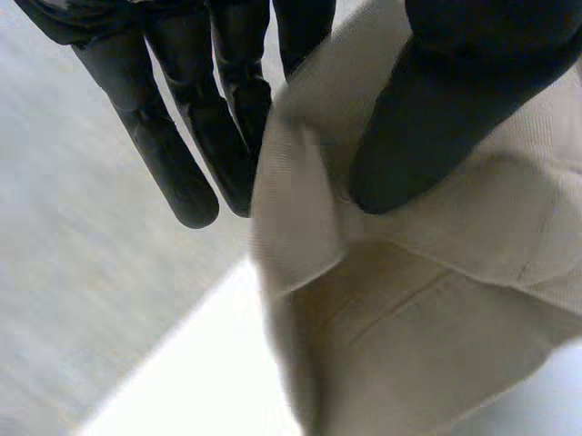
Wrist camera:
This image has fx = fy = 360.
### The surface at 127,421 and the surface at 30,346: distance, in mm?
186

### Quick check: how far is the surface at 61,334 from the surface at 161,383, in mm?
172

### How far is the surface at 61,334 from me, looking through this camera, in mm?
547

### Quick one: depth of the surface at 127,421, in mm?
540

